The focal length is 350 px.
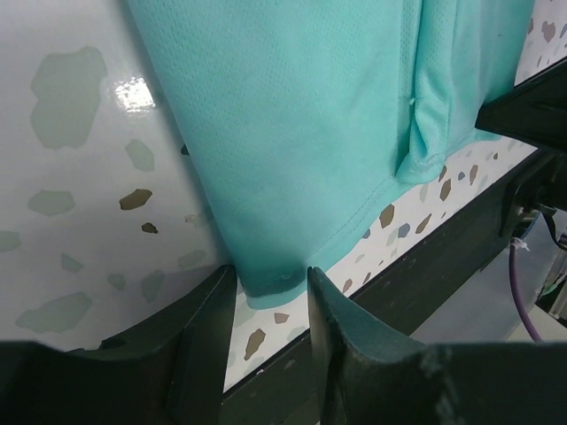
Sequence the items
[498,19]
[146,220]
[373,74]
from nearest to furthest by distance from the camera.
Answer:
[146,220] < [373,74] < [498,19]

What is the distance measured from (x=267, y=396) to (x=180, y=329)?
0.160 metres

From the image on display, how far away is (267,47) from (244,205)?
0.055 meters

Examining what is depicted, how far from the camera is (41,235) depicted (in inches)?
3.88

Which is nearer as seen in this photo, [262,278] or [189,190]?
[189,190]

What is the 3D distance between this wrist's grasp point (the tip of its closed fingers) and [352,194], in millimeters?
57

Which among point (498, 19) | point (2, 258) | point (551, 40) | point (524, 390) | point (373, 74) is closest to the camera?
point (524, 390)

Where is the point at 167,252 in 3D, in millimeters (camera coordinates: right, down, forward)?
(-45, 14, 128)

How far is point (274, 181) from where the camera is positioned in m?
0.133

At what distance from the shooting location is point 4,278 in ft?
0.320

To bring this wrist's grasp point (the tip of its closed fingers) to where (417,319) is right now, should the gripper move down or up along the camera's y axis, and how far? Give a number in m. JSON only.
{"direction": "down", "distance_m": 0.074}

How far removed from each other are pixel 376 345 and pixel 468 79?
17.5 centimetres

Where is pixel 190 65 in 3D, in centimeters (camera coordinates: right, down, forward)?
(-2.8, -4.3, 9.8)

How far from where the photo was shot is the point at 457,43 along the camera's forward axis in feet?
0.548

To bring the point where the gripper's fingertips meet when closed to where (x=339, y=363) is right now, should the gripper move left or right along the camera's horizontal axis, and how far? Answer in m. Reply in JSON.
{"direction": "right", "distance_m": 0.018}

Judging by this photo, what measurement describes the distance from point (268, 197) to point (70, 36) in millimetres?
78

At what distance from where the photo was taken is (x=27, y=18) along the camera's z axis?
0.256 feet

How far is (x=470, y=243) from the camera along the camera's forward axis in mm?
338

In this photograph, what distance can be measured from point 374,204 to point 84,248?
0.453 ft

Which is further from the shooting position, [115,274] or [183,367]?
[115,274]

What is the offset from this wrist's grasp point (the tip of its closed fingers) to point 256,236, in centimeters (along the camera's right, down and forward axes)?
(-0.5, -1.6, -0.9)

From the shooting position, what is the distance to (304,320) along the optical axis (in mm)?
210

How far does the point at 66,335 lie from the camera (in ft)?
0.381

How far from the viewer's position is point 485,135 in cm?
25.1

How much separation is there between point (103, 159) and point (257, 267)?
0.074 m

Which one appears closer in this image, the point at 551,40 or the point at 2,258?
the point at 2,258

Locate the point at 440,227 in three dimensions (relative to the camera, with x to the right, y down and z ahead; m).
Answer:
(0.123, 0.010, 0.280)
